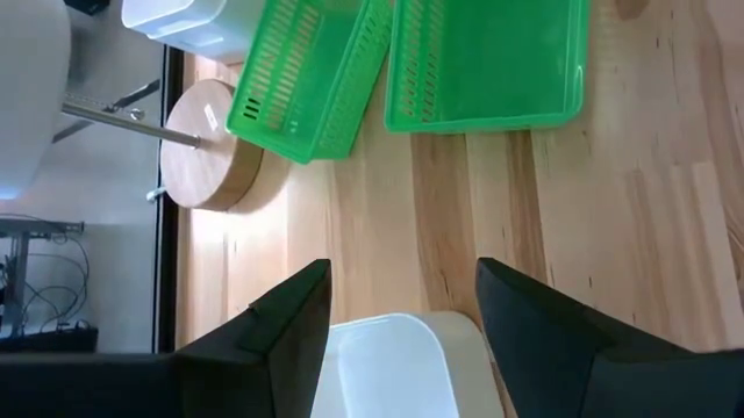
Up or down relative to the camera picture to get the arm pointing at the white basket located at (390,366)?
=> down
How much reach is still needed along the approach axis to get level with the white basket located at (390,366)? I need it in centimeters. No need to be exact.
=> 14
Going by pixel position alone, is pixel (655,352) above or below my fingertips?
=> below
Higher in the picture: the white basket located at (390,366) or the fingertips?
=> the fingertips
